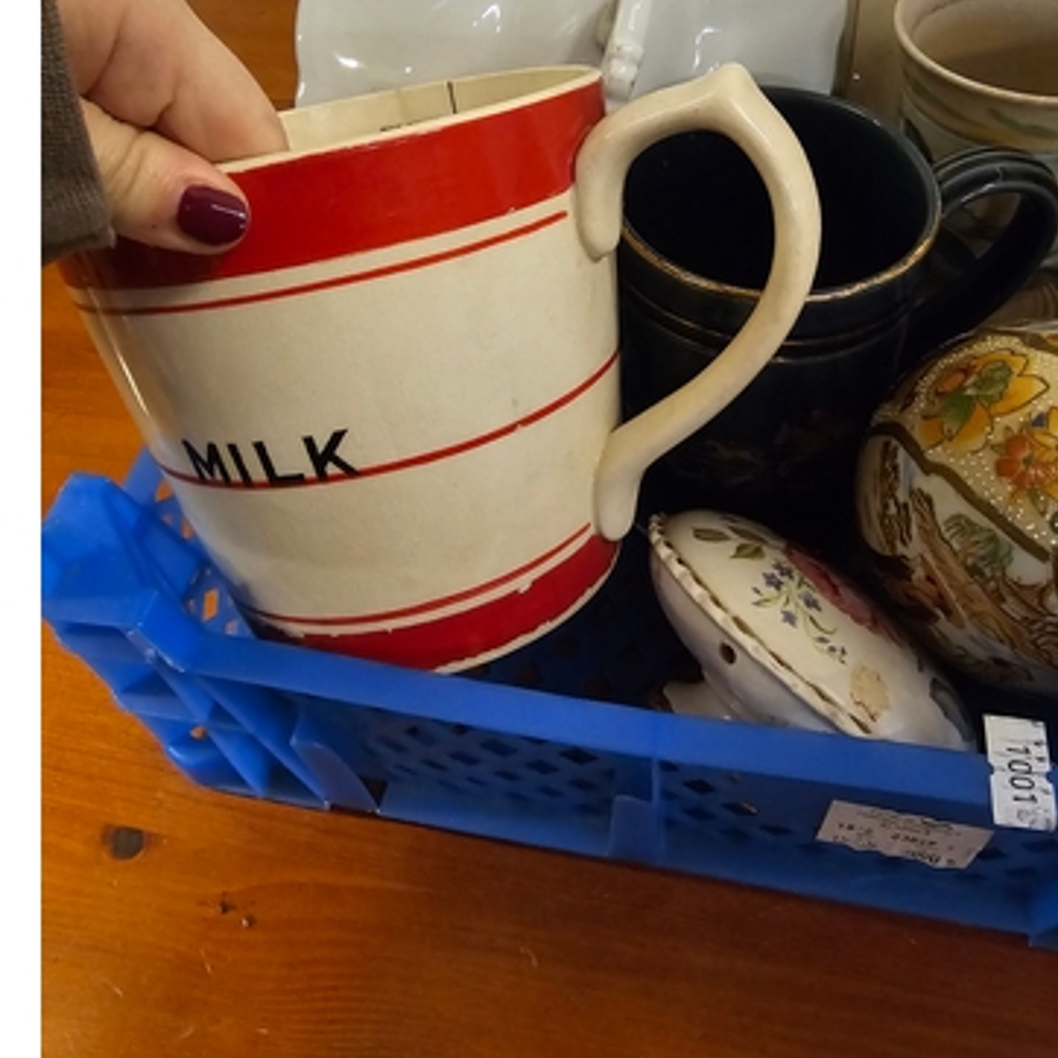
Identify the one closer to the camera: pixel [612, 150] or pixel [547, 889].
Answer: pixel [612, 150]
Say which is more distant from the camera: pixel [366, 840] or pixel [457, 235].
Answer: pixel [366, 840]
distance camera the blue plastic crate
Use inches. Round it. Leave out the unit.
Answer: 19
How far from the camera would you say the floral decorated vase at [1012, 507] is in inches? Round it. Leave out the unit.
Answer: 19
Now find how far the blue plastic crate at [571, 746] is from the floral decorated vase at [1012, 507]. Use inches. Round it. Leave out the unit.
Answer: 5
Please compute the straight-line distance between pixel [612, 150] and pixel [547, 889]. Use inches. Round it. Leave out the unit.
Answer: 9
